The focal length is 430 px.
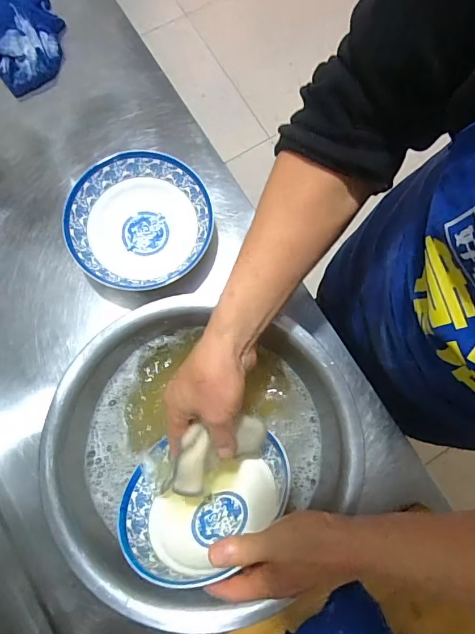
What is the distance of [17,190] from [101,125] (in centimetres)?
16.7

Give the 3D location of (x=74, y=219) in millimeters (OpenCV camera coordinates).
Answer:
(-223, -134, 595)

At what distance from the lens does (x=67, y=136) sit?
0.681m

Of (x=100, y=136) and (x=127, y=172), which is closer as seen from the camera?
(x=127, y=172)

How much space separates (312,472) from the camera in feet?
1.793

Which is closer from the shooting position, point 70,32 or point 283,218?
point 283,218

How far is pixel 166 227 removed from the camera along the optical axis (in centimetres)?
64.4

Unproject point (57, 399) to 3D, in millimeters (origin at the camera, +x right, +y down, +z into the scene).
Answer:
(-210, 96, 507)

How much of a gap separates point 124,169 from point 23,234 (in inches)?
7.65

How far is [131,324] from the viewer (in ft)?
1.703

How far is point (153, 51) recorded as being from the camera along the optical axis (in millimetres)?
1550

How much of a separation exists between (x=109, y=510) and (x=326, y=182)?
0.448 metres

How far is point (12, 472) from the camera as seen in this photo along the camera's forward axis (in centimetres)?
59.7

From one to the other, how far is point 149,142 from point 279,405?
1.489 feet

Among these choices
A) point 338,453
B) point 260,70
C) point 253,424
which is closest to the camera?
point 253,424

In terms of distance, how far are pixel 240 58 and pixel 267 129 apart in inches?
10.29

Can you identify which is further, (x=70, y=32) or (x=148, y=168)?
(x=70, y=32)

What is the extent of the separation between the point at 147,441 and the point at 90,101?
54.2 centimetres

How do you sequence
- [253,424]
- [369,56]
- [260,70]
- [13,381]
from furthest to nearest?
[260,70]
[13,381]
[253,424]
[369,56]

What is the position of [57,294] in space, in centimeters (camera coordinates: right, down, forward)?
(-27.1, -3.5, 65.3)

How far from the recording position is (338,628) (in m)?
0.530

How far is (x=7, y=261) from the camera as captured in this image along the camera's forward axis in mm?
657

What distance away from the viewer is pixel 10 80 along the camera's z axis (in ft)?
2.296
